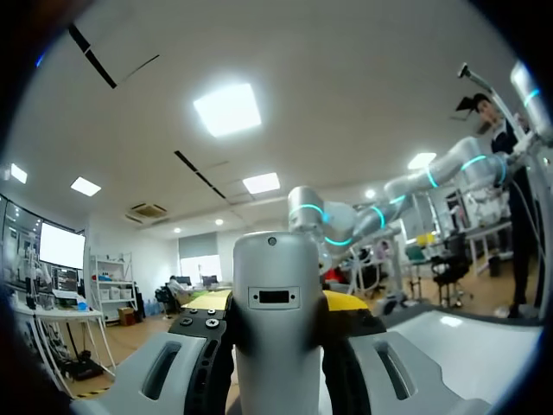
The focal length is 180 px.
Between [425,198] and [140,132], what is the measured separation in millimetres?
6346

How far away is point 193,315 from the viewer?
0.07m

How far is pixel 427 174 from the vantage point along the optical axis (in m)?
0.50

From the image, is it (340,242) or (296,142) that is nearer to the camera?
(340,242)

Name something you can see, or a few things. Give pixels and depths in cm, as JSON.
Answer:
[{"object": "probe", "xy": [276, 321], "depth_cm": 7.7}]

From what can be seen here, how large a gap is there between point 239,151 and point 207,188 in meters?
1.16

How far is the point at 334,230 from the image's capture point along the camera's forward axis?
53.7 cm

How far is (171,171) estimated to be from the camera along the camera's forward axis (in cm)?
242.3

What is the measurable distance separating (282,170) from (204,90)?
1978mm

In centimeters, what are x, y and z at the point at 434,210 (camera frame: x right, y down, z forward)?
(431.2, -9.7, 381.5)

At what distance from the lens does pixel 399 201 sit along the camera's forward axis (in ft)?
1.89

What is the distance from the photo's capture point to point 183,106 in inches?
57.78

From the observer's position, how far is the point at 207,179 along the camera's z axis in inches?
114.25

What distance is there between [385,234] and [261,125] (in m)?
1.93

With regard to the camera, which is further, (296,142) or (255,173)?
(255,173)

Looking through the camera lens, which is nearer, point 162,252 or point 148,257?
point 148,257

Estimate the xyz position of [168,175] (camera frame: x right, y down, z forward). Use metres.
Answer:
(-1.801, -0.608, 2.488)

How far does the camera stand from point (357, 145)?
8.779 ft
